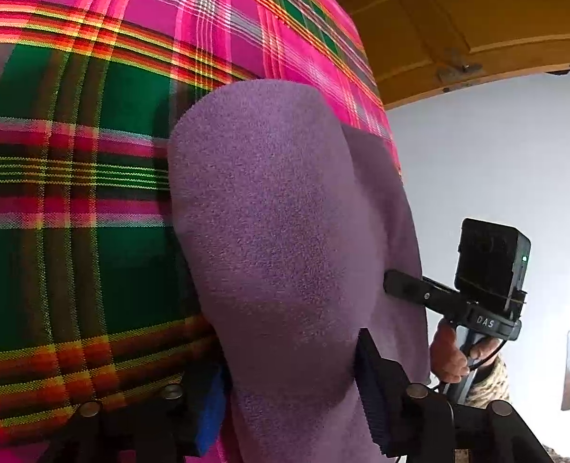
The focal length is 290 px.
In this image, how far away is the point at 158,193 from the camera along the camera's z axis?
11.9 centimetres

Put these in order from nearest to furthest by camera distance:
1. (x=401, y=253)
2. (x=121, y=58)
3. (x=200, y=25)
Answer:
(x=121, y=58), (x=200, y=25), (x=401, y=253)

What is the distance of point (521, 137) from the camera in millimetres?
784

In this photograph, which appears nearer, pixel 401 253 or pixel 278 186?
pixel 278 186

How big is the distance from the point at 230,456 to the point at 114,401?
6.6 centimetres

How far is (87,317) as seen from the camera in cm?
8.4

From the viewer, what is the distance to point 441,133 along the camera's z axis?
957 millimetres

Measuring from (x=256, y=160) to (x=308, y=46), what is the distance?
0.26m

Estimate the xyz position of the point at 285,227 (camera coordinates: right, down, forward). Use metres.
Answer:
(0.000, -0.001, 0.107)

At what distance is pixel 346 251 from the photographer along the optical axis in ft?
0.39

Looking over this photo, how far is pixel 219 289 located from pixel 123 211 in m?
0.05

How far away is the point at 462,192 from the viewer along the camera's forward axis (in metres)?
0.94

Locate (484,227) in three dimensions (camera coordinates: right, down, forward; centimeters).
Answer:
(22.7, -1.0, 28.0)

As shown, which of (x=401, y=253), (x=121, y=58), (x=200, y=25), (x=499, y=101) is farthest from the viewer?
(x=499, y=101)

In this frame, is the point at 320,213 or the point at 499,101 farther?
the point at 499,101

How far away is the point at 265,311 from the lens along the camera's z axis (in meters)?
0.10

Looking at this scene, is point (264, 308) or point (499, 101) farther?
point (499, 101)

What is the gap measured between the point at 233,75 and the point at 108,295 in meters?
0.15

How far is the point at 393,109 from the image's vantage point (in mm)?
1059

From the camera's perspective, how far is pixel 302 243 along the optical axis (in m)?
0.11

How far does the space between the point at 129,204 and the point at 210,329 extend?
0.07 m

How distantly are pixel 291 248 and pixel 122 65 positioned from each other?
0.12 metres

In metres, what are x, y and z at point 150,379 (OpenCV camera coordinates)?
(-0.054, 0.057, 0.096)
